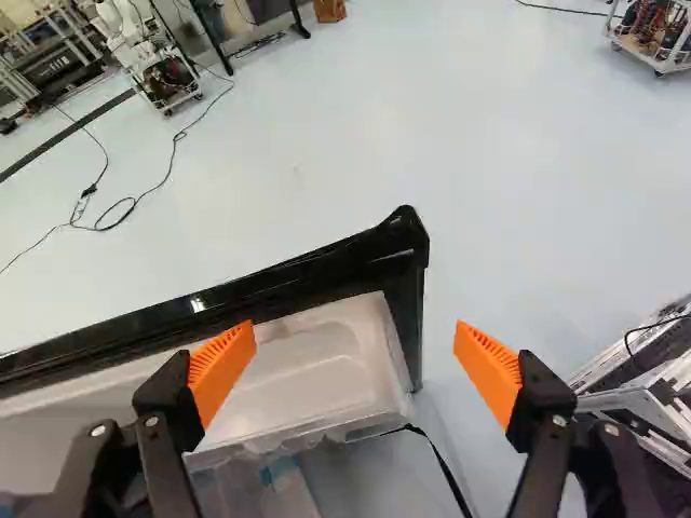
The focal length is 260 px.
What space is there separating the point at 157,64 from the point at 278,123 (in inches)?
55.67

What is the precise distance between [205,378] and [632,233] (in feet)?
4.47

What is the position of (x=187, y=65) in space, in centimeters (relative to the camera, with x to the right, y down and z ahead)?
(-152.8, -185.4, 227.6)

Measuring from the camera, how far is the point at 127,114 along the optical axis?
2.67m

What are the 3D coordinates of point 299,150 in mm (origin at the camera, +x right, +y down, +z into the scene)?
(-360, -761, 1637)

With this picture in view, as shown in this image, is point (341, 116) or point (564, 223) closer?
point (564, 223)

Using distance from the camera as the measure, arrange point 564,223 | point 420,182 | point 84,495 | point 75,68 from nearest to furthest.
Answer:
point 84,495
point 564,223
point 420,182
point 75,68

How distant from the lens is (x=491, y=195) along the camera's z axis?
3.711ft

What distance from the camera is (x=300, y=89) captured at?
2070 mm

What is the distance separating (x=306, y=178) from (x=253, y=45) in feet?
8.46

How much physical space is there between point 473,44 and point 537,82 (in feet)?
2.28

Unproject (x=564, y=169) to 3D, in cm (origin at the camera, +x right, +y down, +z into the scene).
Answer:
(92.0, -44.3, 112.5)

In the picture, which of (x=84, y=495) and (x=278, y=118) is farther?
(x=278, y=118)

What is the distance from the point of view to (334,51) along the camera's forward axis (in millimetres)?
2319

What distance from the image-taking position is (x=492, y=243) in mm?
1017

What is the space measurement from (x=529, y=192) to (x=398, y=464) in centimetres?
114.8

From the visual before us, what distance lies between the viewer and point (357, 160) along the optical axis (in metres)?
1.46

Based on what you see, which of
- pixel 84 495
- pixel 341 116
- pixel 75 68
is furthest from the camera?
pixel 75 68

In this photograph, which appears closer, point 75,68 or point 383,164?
point 383,164

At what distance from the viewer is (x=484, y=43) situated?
71.99 inches

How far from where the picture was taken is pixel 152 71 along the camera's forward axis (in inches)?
86.65

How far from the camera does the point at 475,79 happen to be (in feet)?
5.31

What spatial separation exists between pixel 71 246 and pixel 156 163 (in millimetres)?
816
